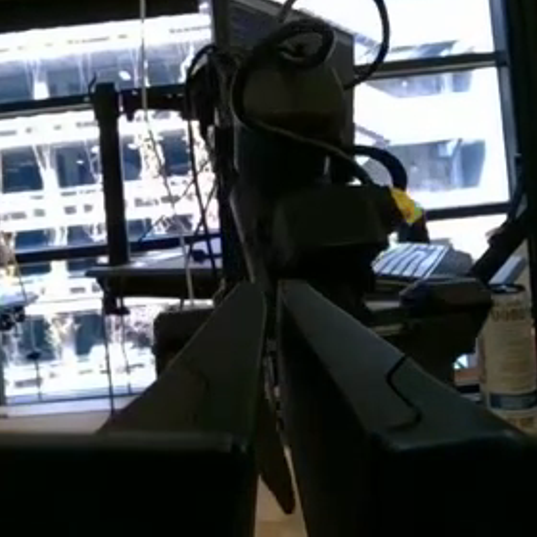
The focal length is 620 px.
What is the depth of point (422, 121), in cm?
348.4
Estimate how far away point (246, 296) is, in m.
0.096
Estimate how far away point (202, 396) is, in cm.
6.5
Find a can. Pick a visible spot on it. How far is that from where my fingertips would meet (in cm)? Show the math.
Where the fingertips would meet: pixel (262, 306), depth: about 11.0 cm
Can: pixel (509, 342), depth: about 64.0 cm
Ahead = object depth - fingertip depth = 64.0 - 11.0 = 53.0 cm
Right of the fingertips: about 30.5 cm
Down from the fingertips: about 13.0 cm
Distance = sqrt(ahead^2 + right^2 + down^2) = sqrt(53.0^2 + 30.5^2 + 13.0^2) = 62.5 cm
